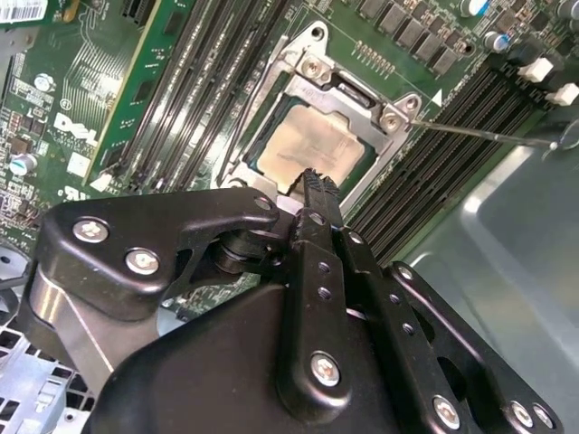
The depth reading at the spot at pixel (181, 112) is 168 millimeters.
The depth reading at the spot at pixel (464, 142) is 183 millimeters.
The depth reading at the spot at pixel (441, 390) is 70 millimeters.
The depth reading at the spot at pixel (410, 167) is 189 millimeters.
